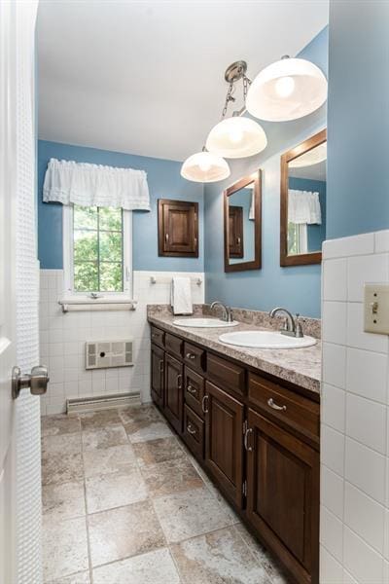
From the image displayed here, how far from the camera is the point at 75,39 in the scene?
5.24 feet

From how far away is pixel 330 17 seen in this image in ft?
2.82

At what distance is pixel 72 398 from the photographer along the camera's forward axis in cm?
277

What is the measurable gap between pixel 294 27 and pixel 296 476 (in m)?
2.04

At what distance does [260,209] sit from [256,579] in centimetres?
196

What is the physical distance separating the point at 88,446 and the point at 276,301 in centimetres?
170

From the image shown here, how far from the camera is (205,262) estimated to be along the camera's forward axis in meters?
3.11

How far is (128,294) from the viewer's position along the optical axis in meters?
2.96

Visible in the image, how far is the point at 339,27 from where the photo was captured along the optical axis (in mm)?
828

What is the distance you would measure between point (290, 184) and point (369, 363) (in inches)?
53.2

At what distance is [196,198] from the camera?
3109 mm

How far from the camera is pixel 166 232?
3027 mm

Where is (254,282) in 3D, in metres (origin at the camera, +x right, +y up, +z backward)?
(0.45, 0.07, -2.23)

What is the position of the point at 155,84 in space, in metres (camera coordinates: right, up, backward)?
(-0.25, 1.33, -1.91)

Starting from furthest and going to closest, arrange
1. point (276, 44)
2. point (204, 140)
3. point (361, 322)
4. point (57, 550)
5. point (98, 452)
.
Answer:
1. point (204, 140)
2. point (98, 452)
3. point (276, 44)
4. point (57, 550)
5. point (361, 322)

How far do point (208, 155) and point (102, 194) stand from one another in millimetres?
1244

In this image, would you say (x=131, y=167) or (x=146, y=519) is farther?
(x=131, y=167)

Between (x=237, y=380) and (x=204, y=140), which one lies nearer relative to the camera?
(x=237, y=380)

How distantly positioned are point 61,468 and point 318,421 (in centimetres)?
172

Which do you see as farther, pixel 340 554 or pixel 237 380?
pixel 237 380

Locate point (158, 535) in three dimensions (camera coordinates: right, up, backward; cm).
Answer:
(-17, -112, -137)

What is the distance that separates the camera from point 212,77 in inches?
72.9

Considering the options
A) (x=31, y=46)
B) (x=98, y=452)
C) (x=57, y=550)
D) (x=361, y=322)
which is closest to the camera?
(x=361, y=322)
